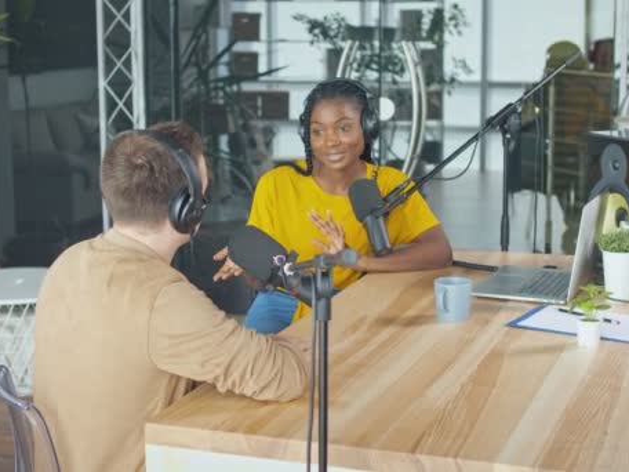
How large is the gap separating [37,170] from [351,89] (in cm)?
301

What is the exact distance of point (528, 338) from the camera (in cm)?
251

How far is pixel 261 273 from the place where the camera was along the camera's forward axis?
76.9 inches

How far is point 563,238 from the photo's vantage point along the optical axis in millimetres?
5447

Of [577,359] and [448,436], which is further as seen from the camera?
[577,359]

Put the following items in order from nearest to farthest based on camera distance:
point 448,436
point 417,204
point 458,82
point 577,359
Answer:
point 448,436 → point 577,359 → point 417,204 → point 458,82

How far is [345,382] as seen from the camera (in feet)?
7.21

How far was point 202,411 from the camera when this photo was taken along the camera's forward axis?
2027 mm

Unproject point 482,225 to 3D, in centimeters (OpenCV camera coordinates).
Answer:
(78, -5, 563)

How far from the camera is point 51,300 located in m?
2.11

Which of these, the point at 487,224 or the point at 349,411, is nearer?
the point at 349,411

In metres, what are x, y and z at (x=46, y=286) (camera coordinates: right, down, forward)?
(-0.47, 0.09, 2.14)

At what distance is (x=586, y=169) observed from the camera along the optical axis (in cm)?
535

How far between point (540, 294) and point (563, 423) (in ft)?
3.02

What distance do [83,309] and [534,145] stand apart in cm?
368

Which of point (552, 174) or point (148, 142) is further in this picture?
point (552, 174)

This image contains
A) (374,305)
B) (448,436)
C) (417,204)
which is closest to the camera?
(448,436)

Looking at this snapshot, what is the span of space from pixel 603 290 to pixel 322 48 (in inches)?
126

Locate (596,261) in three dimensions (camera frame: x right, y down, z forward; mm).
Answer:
(724, 65, 3124)

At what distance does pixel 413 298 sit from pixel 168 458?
1.02 meters

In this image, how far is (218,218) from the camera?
5.86 metres

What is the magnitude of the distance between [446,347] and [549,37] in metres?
3.09

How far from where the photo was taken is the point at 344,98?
3.25m
